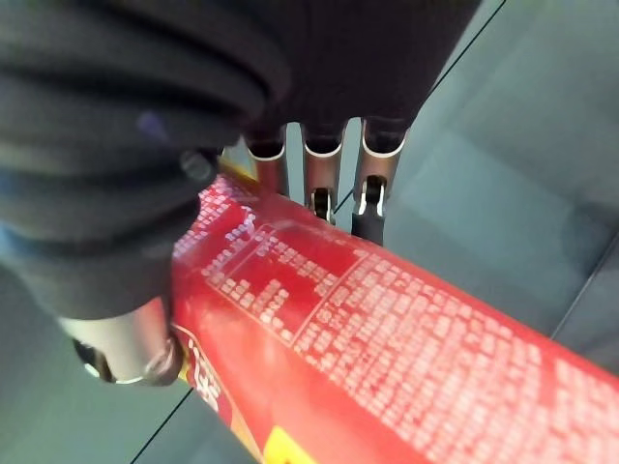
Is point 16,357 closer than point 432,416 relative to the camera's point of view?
No

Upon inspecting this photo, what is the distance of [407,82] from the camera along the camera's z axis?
0.075m

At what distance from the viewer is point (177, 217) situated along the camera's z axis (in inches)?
2.50

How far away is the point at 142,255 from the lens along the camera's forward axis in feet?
0.200

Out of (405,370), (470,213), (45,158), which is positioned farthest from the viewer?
(470,213)

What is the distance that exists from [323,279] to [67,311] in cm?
5.7

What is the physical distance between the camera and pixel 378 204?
0.434 ft

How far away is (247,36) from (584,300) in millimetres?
329

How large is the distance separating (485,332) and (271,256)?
2.17 inches

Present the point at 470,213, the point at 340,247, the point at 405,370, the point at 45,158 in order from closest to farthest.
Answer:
the point at 45,158
the point at 405,370
the point at 340,247
the point at 470,213

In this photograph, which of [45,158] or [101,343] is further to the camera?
[101,343]

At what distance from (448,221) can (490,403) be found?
0.251 m

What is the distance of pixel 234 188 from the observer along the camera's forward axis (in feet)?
0.346

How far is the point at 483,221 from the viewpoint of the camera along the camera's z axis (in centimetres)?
27.9

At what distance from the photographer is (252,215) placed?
0.320 ft

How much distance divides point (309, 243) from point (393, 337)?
1.36 inches

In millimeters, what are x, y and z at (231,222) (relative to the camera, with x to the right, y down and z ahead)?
(-20, -8, 96)

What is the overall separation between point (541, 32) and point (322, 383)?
42.7 cm

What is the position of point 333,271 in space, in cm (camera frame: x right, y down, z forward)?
(1.1, 0.6, 8.2)

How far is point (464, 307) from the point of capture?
0.071 m

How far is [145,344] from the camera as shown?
0.254ft

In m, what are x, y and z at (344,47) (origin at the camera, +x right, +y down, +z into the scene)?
(0.010, -0.039, 0.060)

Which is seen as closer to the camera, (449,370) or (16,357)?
(449,370)
